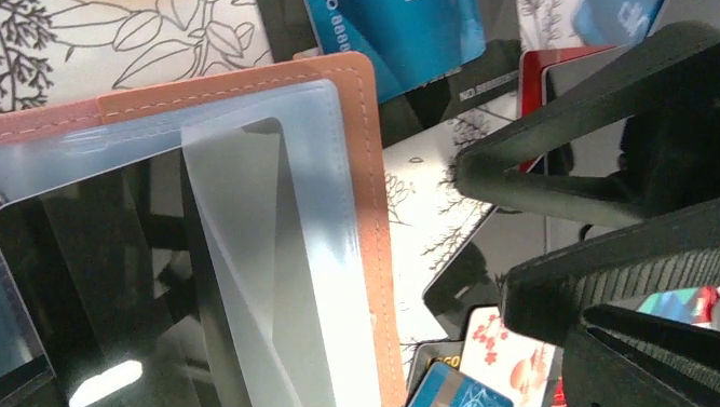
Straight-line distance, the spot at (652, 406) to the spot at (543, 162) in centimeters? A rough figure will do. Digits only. 11
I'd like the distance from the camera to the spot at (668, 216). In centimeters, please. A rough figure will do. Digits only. 9
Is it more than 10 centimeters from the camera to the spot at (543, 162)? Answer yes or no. yes
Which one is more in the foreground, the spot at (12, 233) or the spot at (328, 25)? spot at (12, 233)
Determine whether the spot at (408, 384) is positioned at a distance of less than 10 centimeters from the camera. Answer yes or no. no
